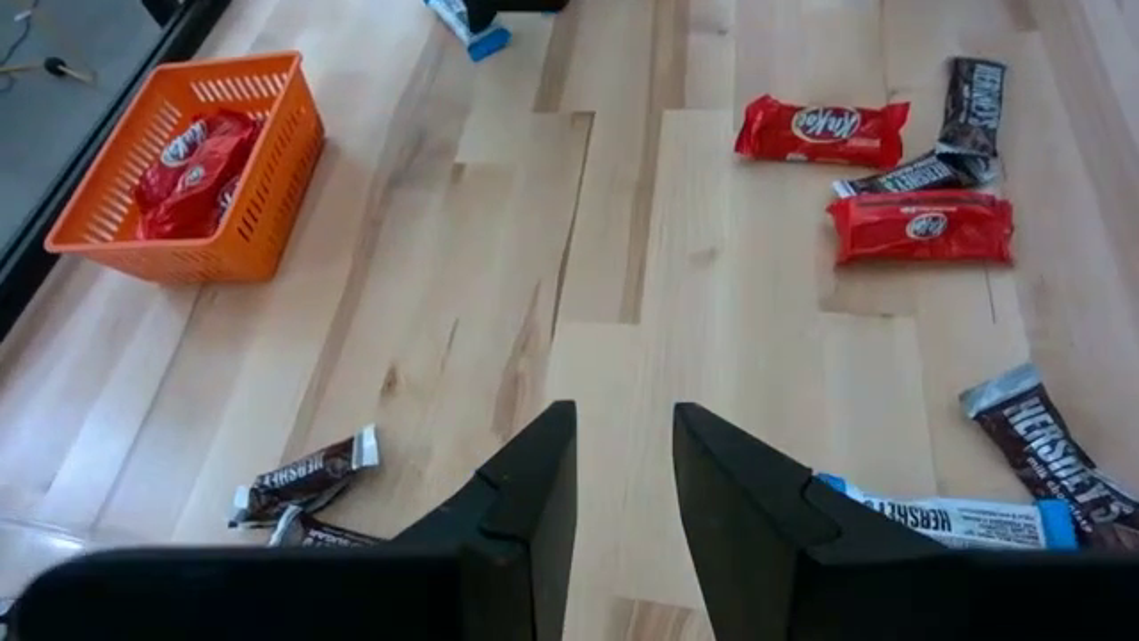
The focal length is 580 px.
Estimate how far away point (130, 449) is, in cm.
31.3
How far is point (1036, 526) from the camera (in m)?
0.22
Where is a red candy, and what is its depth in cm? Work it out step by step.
Location: (808, 134)
Edge pixels: (742, 126), (900, 136)
Size in the image = √((900 - 742)² + (136 - 126)²) = 158 px
Physical size ≈ 8.4 cm
Depth = focal length · physical size / size in the image = 580 · 8.4 / 158 = 30.8 cm
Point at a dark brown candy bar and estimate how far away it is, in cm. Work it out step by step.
Location: (1006, 403)
Edge pixels: (1027, 489), (1080, 447)
Size in the image = √((1080 - 1027)² + (489 - 447)²) = 68 px
Physical size ≈ 2.6 cm
Depth = focal length · physical size / size in the image = 580 · 2.6 / 68 = 22.2 cm
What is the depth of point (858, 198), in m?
0.29
